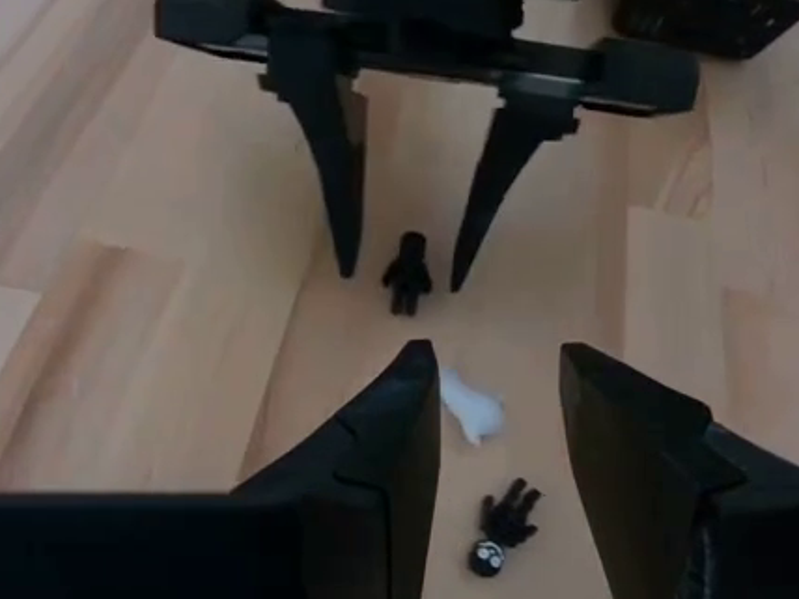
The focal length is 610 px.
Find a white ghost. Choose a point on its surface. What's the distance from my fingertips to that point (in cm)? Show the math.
Where the fingertips would meet: at (513, 376), depth ≈ 11.0 cm
White ghost: at (471, 403), depth ≈ 23.3 cm
Forward = object depth − fingertip depth = 23.3 − 11.0 = 12.3 cm
Right of the fingertips ≈ -0.5 cm
Down from the fingertips ≈ 3.2 cm
Total distance = √(forward² + right² + down²) = √(12.3² + (-0.5)² + 3.2²) = 12.7 cm
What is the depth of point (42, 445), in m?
0.208
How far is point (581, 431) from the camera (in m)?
0.094
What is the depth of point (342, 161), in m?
0.215
